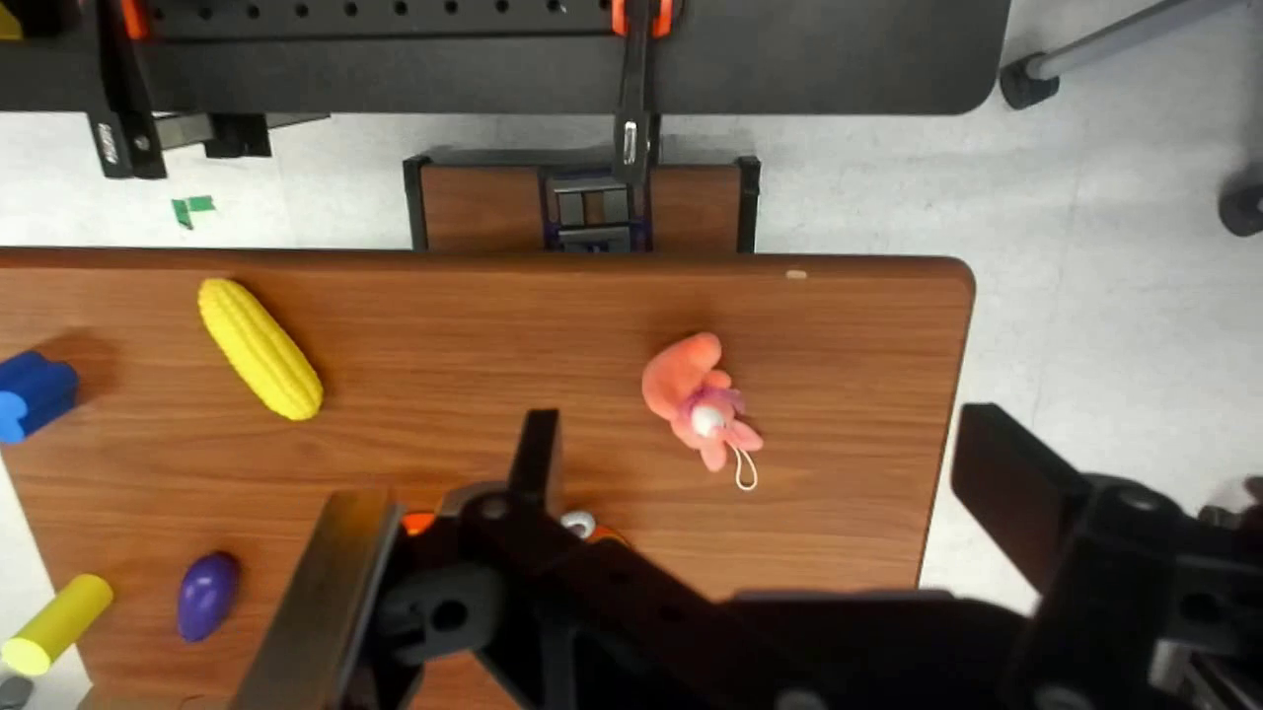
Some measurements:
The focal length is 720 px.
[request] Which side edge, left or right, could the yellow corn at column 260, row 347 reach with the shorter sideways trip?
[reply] left
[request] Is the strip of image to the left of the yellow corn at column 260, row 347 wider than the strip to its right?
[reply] no
